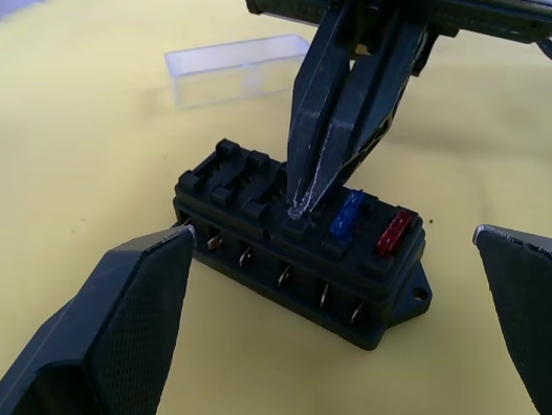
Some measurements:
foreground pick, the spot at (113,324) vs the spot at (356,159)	the spot at (113,324)
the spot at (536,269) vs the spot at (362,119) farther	the spot at (362,119)
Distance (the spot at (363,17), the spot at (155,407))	13.4 cm
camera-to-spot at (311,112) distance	13.5 cm
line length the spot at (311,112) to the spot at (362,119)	1.7 cm
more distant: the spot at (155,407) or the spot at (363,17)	the spot at (363,17)
